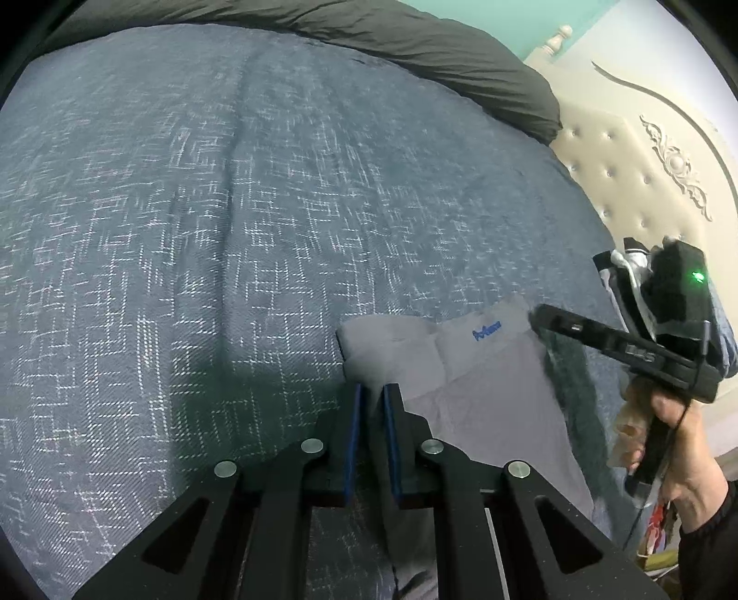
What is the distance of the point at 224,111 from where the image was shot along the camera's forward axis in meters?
0.139

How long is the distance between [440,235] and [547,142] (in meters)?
0.755

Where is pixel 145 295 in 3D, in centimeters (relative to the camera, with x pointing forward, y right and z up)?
(7.9, -7.9, 0.7)

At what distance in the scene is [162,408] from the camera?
0.227 ft

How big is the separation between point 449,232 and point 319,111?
146 mm

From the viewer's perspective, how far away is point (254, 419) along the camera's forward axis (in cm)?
9.5

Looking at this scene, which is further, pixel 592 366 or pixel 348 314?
pixel 592 366

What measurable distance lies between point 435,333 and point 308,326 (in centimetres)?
6.5

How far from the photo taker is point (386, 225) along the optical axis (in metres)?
0.160

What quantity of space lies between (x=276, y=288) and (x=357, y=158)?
0.120 m

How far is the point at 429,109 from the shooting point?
13.01 inches

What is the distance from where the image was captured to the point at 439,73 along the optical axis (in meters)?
0.448

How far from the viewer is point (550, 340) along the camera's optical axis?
0.202 meters

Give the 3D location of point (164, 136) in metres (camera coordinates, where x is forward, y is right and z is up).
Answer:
(0.108, -0.116, 0.101)

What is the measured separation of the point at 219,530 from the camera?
0.039 m

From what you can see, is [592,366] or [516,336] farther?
[592,366]

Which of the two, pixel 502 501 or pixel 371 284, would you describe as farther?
pixel 371 284
